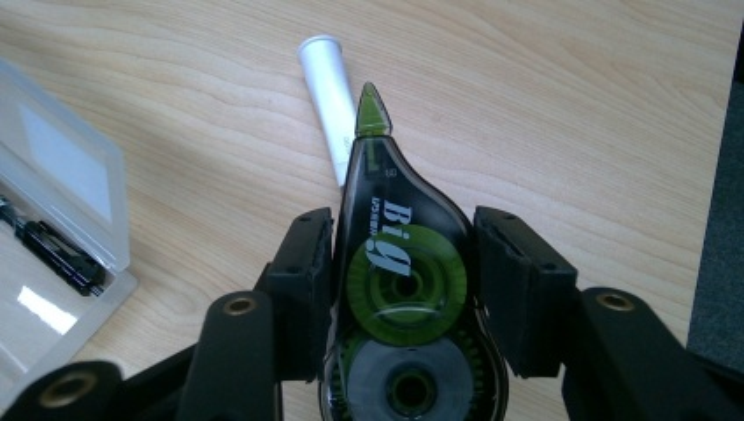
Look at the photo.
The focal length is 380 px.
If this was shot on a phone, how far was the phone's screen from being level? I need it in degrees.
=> 18
